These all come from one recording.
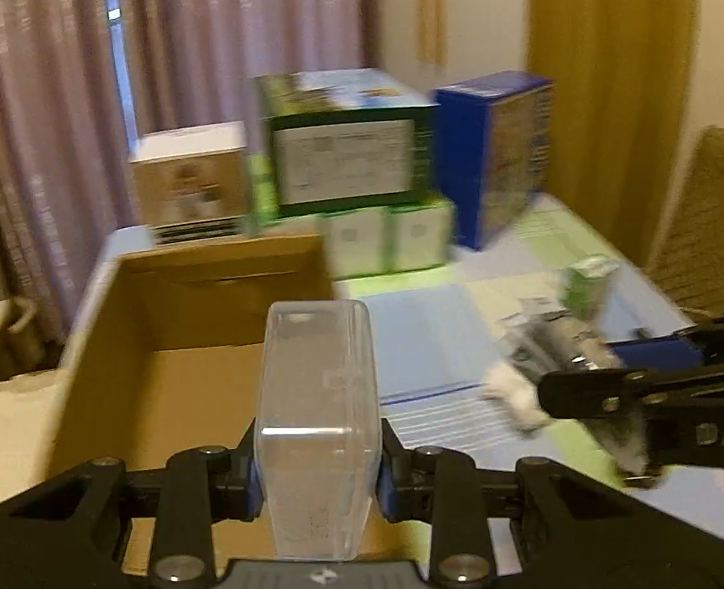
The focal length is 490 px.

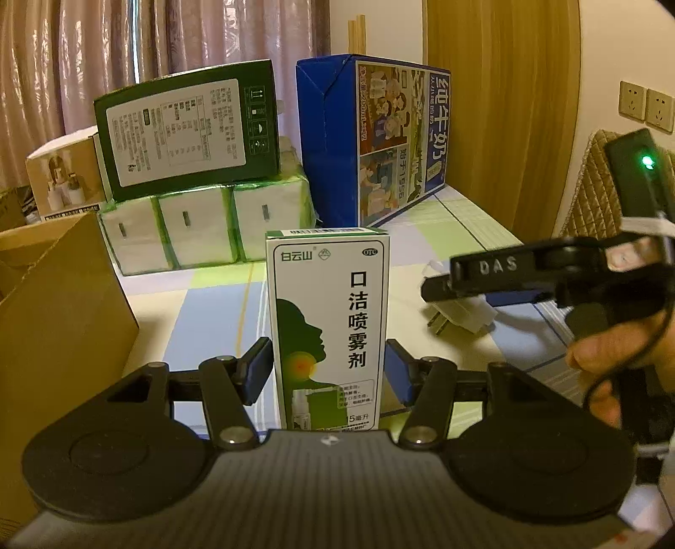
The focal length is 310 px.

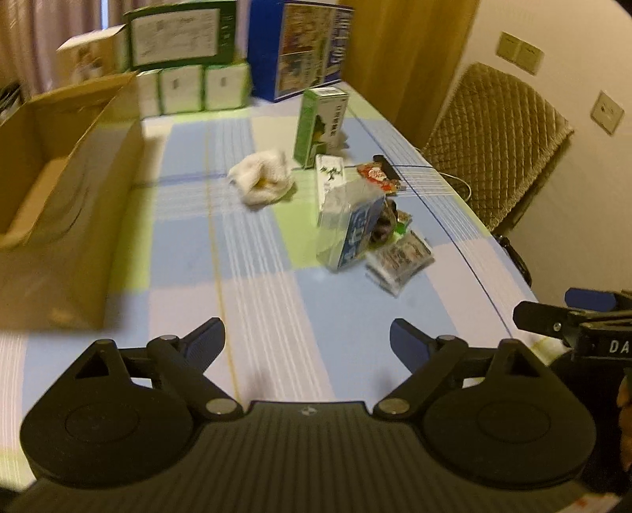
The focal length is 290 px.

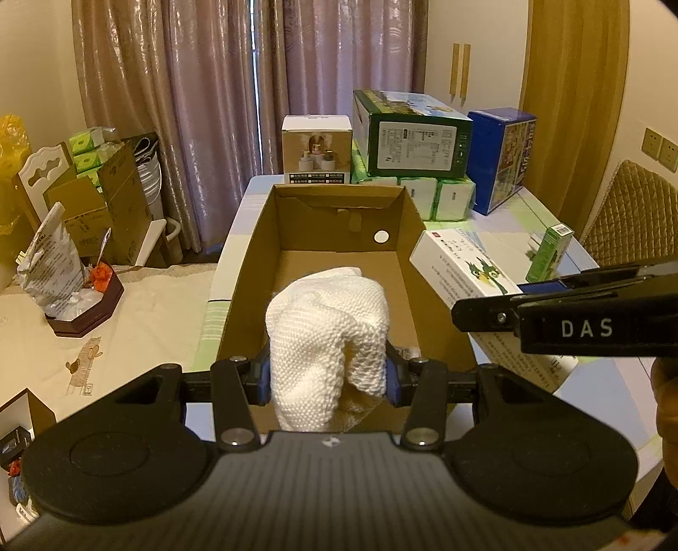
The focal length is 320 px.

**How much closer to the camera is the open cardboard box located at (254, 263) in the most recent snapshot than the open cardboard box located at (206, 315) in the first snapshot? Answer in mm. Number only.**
132

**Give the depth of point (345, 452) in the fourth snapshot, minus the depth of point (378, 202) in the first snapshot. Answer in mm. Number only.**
-544

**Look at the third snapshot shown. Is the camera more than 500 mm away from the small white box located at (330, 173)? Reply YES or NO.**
NO

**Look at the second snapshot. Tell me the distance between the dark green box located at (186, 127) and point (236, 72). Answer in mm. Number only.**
75

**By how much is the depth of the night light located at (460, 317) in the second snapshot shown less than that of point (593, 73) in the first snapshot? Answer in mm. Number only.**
569

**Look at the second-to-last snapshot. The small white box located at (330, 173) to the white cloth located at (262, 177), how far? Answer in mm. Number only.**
95

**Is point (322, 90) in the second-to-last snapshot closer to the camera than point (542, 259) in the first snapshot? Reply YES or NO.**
YES

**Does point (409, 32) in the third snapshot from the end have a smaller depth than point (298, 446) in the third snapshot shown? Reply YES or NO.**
NO

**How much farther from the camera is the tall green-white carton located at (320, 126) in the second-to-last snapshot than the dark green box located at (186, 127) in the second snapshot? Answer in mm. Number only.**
101

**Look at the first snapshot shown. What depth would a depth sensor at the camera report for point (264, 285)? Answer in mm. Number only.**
494

